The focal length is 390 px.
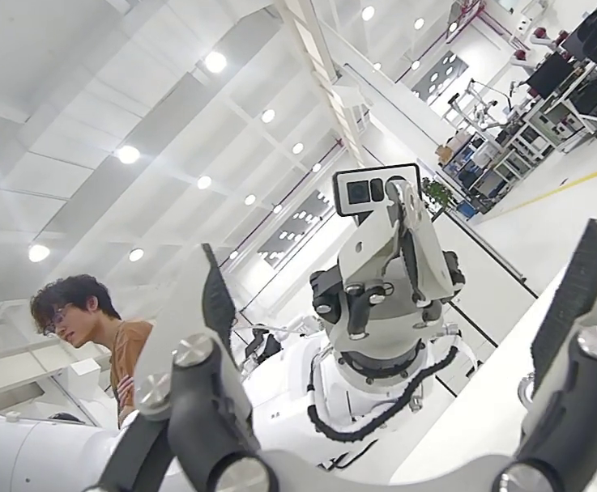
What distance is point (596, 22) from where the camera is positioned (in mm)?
3421

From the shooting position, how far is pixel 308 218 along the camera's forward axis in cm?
651.5

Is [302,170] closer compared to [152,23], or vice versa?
[152,23]

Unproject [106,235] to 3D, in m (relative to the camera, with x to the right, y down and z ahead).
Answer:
(-2.209, -0.130, 4.850)

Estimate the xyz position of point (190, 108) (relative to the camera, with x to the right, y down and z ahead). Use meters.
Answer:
(-1.103, -1.437, 4.155)

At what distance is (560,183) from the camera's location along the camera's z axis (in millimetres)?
4047

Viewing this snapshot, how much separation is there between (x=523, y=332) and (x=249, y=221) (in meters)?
6.325

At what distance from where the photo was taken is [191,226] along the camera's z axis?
5917 millimetres

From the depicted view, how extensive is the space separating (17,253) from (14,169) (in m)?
1.215

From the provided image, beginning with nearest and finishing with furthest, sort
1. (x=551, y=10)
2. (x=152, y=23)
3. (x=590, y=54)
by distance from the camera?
(x=152, y=23) → (x=590, y=54) → (x=551, y=10)

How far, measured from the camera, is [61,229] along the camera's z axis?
4245 millimetres

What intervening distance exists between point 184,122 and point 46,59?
1.412 m

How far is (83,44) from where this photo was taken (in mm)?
3014

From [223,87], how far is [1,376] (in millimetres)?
4186

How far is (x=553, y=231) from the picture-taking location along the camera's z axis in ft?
10.324

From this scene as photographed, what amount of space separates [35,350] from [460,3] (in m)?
7.988

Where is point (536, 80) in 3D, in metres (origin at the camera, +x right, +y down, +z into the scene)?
(3.051, -2.147, 4.406)

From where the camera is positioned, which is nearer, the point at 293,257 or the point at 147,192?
the point at 147,192

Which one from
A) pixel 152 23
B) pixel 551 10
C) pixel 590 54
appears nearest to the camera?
pixel 152 23

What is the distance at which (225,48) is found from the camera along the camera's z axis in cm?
408.4

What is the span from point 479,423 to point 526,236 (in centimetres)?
384.4

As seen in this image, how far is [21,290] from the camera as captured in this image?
14.732ft

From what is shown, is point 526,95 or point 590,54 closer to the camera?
point 590,54
